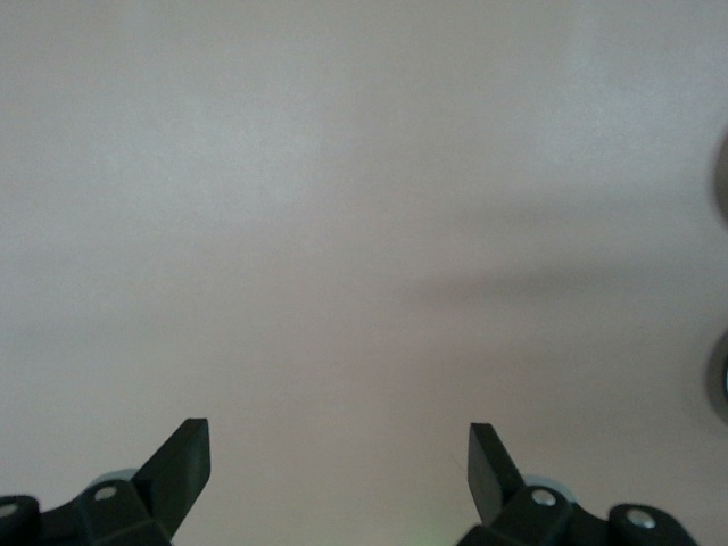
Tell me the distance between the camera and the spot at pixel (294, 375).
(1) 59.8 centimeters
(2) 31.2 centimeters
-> 1
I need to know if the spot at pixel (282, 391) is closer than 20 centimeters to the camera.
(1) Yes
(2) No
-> 2
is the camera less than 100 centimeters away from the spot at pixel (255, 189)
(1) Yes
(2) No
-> 1
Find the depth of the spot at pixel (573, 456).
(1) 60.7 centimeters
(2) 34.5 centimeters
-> 1
